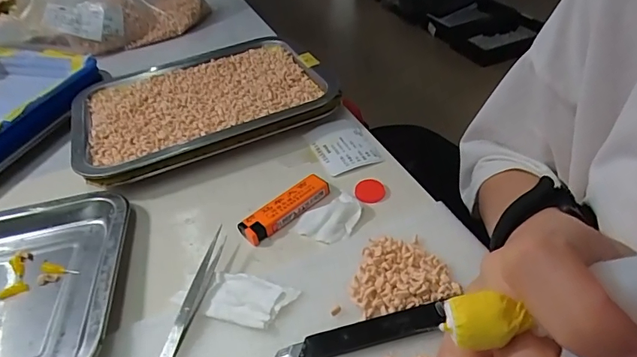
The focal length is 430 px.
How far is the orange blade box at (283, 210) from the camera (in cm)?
34.9
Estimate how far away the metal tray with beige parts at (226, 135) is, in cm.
46.2
